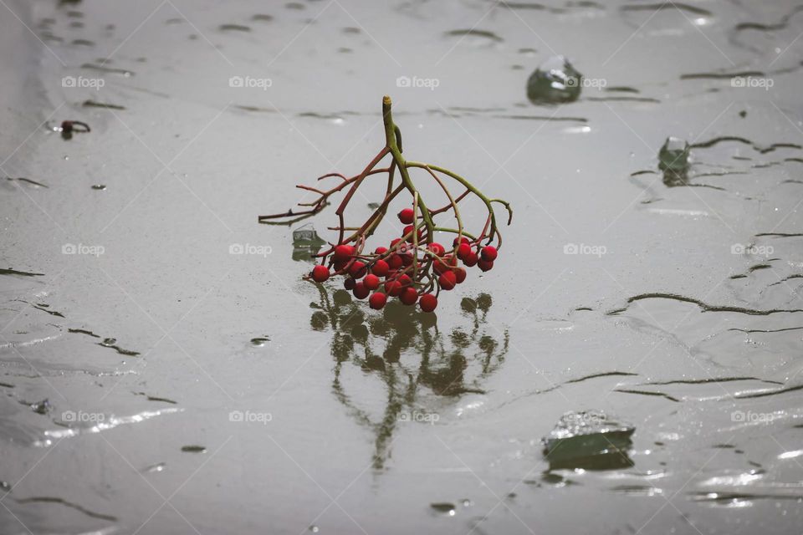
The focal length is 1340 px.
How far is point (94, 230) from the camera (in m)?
0.634
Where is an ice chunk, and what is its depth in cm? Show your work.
Location: (554, 82)
Edge pixels: (527, 93), (579, 73)
Size in the image = √((579 - 527)² + (93 - 73)²) = 56 px
True size ≈ 3.2 cm
Depth = focal length × true size / size in the image = 1340 × 3.2 / 56 = 76.6 cm
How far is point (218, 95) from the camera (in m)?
0.753
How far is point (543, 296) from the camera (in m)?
0.598
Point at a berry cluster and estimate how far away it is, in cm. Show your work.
Location: (415, 244)
Edge pixels: (262, 216), (500, 244)
Size in the image = √((500 - 262)² + (244 - 216)²) = 240 px
True size ≈ 10.3 cm
Depth = focal length × true size / size in the image = 1340 × 10.3 / 240 = 57.5 cm
